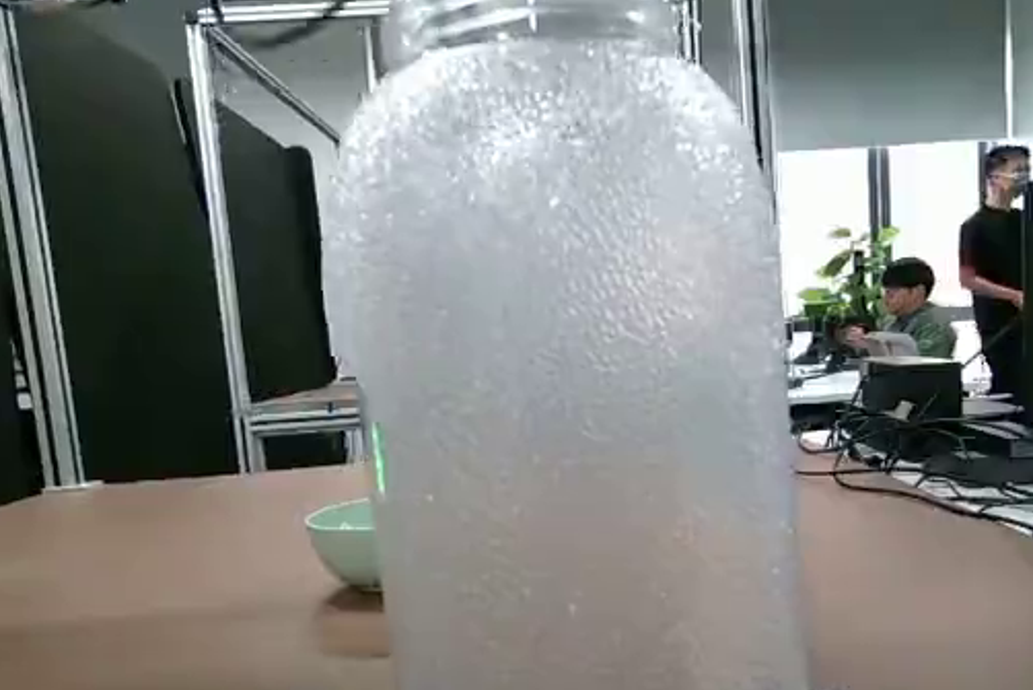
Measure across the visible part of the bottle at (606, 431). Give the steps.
True size ≈ 7.3 cm
Edges: (376, 449), (786, 418)
Size in pixels = sqrt((786 - 376)^2 + (449 - 418)^2) = 411 px
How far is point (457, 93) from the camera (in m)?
0.127
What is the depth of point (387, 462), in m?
0.139
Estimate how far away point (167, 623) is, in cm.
56.4
